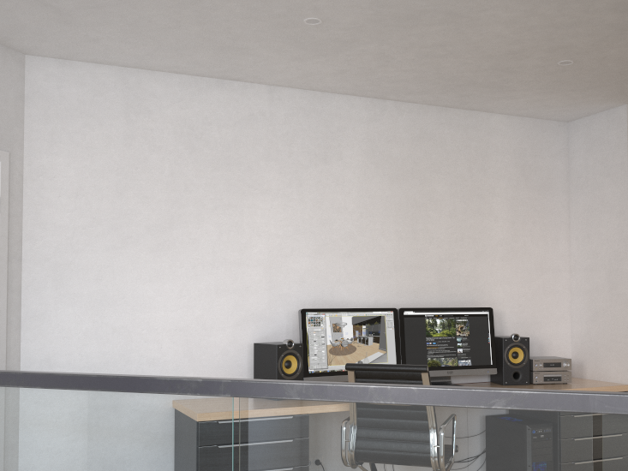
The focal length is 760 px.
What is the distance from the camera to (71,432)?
2447 millimetres

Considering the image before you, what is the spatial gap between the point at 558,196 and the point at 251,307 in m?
2.56

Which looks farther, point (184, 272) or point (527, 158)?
point (527, 158)

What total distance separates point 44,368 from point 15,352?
0.59 feet

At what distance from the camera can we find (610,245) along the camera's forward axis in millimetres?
5326

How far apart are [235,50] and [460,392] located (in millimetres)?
2786

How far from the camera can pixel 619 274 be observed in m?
5.24

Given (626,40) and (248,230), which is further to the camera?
(248,230)

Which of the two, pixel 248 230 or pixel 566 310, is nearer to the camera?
pixel 248 230

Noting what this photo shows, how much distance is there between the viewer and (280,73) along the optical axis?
15.2ft

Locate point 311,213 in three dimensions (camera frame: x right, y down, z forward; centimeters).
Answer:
(-2, -14, 492)

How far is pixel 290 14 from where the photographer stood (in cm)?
369

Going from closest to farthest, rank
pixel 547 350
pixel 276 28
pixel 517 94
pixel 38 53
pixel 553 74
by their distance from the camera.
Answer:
1. pixel 276 28
2. pixel 38 53
3. pixel 553 74
4. pixel 517 94
5. pixel 547 350

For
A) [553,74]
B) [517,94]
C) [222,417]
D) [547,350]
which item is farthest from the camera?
[547,350]

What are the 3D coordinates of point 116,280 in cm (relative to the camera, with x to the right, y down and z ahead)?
(-113, 26, 442)

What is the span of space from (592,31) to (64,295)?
3.16 m

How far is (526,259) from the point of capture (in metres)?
5.55

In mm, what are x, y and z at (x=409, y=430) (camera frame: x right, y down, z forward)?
(259, 527, 2024)

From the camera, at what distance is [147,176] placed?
4540mm

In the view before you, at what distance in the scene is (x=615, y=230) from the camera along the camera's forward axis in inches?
208

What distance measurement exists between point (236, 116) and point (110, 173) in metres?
0.86

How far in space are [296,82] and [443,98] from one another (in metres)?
1.05

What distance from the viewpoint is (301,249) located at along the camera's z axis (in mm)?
4873
